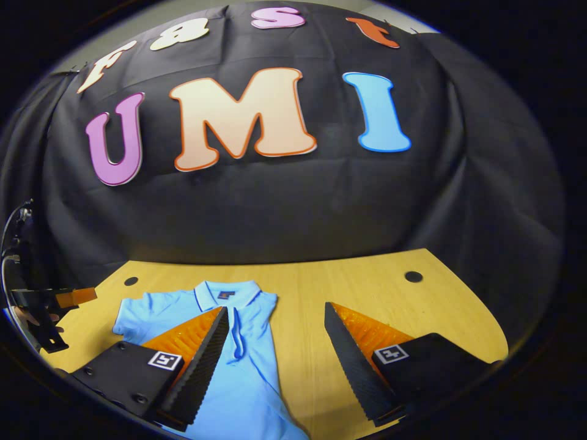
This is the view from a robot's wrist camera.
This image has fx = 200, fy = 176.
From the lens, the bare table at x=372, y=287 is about 41.6 cm away.
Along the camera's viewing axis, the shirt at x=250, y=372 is 21.1 cm out.
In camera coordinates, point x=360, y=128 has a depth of 44.8 cm.
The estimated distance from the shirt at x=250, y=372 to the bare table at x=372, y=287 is 33.8 cm.
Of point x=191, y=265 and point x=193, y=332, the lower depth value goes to point x=193, y=332.
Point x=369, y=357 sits 6.8 cm from the camera.
